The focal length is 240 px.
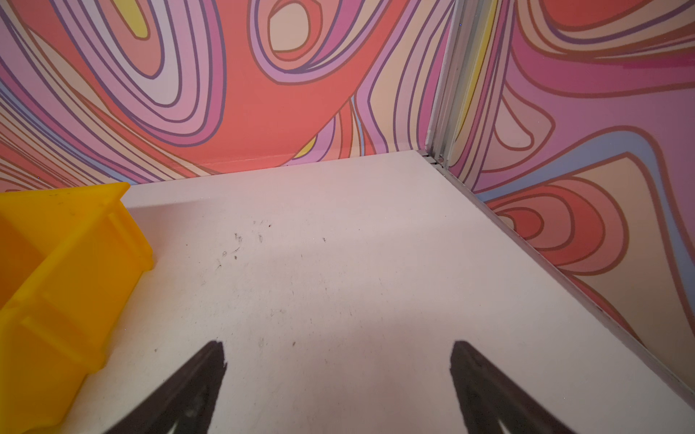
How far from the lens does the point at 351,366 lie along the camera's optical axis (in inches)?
7.05

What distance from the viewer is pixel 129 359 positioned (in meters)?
0.185

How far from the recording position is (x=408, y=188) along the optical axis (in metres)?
0.354

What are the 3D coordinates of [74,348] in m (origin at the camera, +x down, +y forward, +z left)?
(0.081, 0.158, 0.169)

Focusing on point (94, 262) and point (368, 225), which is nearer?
point (94, 262)

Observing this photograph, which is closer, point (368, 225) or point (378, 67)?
point (368, 225)

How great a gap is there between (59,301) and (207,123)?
1.000 ft

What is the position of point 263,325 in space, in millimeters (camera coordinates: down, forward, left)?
(86, 204, 59)

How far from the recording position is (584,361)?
0.584 feet

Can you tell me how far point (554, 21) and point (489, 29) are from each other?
0.325 feet

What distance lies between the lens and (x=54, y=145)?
0.366 meters

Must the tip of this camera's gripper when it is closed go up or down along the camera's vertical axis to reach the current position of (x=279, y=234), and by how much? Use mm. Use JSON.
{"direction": "up", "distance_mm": 29}

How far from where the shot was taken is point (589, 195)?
253 mm

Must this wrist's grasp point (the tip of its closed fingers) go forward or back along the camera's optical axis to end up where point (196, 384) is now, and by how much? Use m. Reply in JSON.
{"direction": "back", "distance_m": 0.019}

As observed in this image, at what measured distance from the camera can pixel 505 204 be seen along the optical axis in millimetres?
358

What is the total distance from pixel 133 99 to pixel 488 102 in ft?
1.721

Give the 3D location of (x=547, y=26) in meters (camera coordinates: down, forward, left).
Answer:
(-0.197, 0.271, -0.238)

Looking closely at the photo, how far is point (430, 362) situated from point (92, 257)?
0.859 ft

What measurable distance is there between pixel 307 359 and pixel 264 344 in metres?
0.037

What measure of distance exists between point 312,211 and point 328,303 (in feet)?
0.428

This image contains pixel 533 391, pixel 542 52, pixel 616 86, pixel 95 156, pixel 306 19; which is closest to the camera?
pixel 533 391

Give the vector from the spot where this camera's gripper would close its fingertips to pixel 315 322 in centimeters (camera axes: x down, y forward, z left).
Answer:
(3.4, 11.1, 1.5)

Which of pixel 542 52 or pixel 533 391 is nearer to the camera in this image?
pixel 533 391

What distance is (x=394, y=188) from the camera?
0.353m

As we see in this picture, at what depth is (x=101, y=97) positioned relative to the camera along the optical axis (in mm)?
346

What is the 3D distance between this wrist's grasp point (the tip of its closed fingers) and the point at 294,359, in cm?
10.7

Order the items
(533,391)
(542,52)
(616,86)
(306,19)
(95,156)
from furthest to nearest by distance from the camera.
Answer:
1. (95,156)
2. (306,19)
3. (542,52)
4. (616,86)
5. (533,391)
